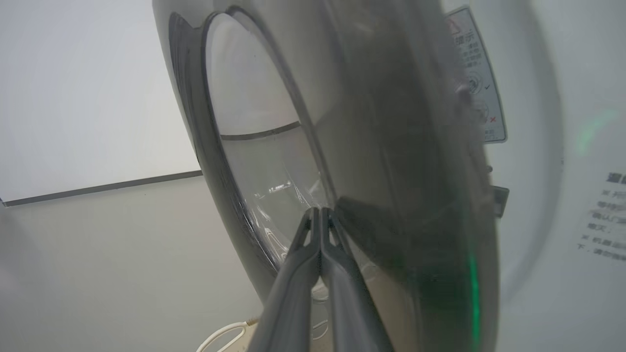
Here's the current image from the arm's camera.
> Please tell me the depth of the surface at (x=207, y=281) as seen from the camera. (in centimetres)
75.3 centimetres.
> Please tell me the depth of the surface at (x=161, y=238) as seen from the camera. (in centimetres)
98.2 centimetres.
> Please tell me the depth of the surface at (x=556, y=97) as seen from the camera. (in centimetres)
9.4 centimetres.
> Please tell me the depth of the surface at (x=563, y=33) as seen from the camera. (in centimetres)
8.6 centimetres.
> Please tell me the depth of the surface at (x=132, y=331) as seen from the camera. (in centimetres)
62.1 centimetres.
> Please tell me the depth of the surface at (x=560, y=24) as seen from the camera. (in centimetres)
8.6 centimetres.
